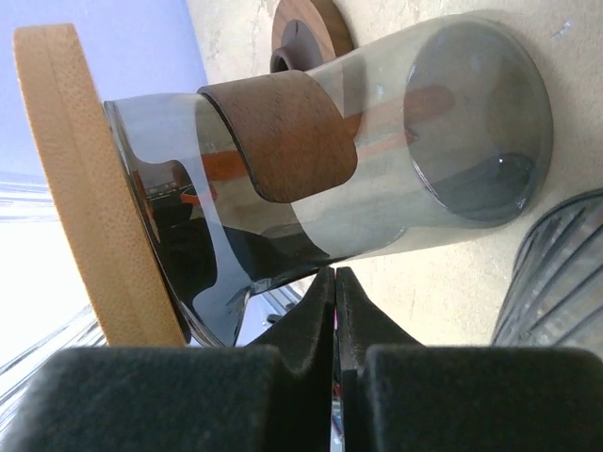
<question>distance from point 570,132 to point 284,227?
(A) 100 millimetres
(B) 62 millimetres
(C) 161 millimetres
(D) 260 millimetres</question>
<answer>A</answer>
<question>What is the distance between the camera and point 23,127?
(A) 246 millimetres
(B) 537 millimetres</question>
<answer>B</answer>
<question>Camera distance of point 284,227?
(A) 58 millimetres
(B) 114 millimetres</question>
<answer>B</answer>
<question>Depth-wise, point 38,173 or point 570,132: which comes first?
(A) point 38,173
(B) point 570,132</question>
<answer>B</answer>
<question>What is the distance between the camera and point 140,329?
(A) 71 millimetres
(B) 38 millimetres</question>
<answer>A</answer>
<question>Estimate the distance from the camera to point 130,51.
(A) 1767 millimetres
(B) 818 millimetres
(C) 557 millimetres
(D) 1202 millimetres</question>
<answer>C</answer>
